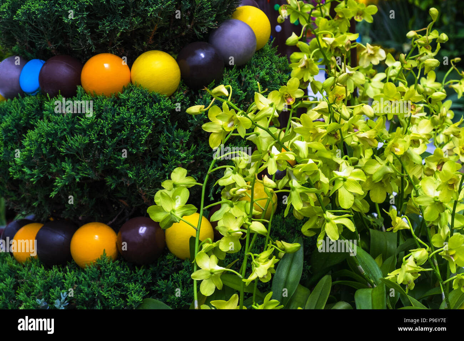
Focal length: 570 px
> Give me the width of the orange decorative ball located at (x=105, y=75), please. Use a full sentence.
The physical width of the orange decorative ball located at (x=105, y=75) comes out to 3.2 in.
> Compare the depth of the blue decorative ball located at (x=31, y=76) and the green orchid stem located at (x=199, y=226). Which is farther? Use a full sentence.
Comparing the green orchid stem located at (x=199, y=226) and the blue decorative ball located at (x=31, y=76), the more distant object is the blue decorative ball.
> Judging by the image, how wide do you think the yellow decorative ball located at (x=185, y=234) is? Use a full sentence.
The width across the yellow decorative ball located at (x=185, y=234) works out to 3.2 in.
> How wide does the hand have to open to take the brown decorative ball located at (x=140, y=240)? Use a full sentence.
From the image, the width of the brown decorative ball located at (x=140, y=240) is estimated at 3.2 in.
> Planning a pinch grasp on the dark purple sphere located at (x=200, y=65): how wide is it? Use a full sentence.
A grasp on the dark purple sphere located at (x=200, y=65) requires a jaw opening of about 3.2 in.
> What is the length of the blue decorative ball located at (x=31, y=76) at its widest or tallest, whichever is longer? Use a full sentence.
A ruler laid along the blue decorative ball located at (x=31, y=76) would read about 2.4 in.
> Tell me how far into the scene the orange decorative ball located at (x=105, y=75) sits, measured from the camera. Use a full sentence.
Seen from the camera, the orange decorative ball located at (x=105, y=75) lies at a depth of 35.8 in.
